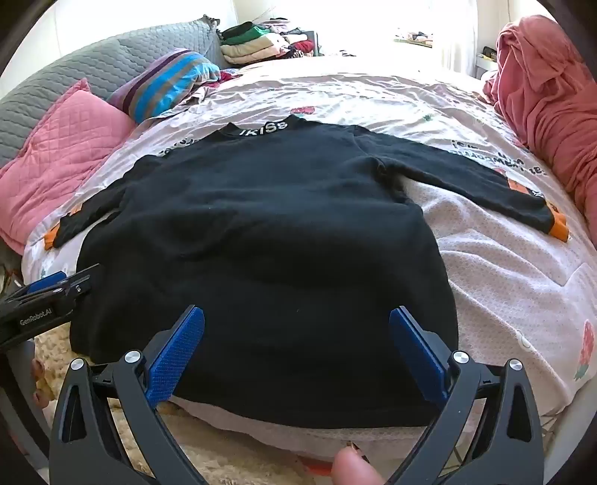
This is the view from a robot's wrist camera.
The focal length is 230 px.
### how far between the surface at (x=304, y=87) and the surface at (x=136, y=290)
They're about 27.5 inches apart.

### checking depth order, the surface at (x=300, y=338) or the surface at (x=333, y=224) nearer the camera?
The surface at (x=300, y=338), it seems.

### Based on this photo, what's the distance between the surface at (x=333, y=224) and the surface at (x=300, y=338)?
That's roughly 3.8 inches.

### how far between the surface at (x=225, y=207) and the surface at (x=390, y=379)
They're about 8.5 inches apart.

### Need to know if the surface at (x=136, y=290) is further from the camera than the surface at (x=390, y=379).
yes

### Taking 2.6 inches as the threshold, is the surface at (x=362, y=315) beyond it from the camera?
yes

### distance camera the surface at (x=304, y=87)
Roughly 23.3 inches.

